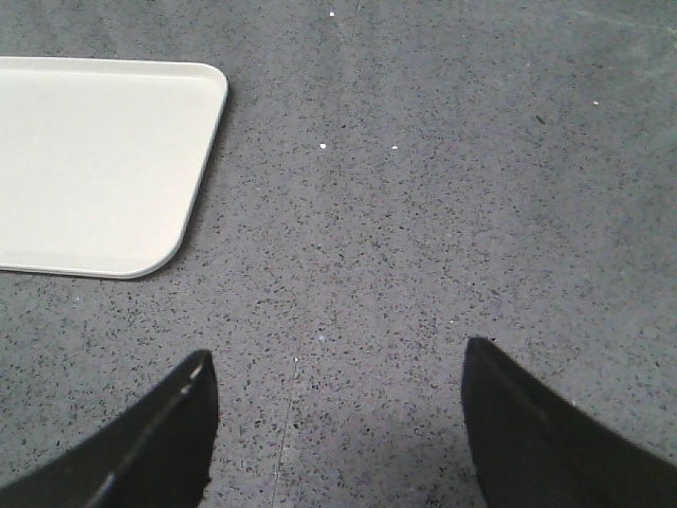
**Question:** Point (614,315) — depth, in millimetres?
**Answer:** Point (614,315) sits about 332 millimetres away.

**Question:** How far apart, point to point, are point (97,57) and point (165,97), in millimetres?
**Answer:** Just about 97 millimetres.

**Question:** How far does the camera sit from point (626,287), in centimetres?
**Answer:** I'd say 34.3 centimetres.

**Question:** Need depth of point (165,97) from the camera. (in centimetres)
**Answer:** The camera is 46.0 centimetres from point (165,97).

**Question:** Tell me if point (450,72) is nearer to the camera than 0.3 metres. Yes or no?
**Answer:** no

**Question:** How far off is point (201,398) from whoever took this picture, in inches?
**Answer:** Roughly 3.9 inches from the viewpoint.

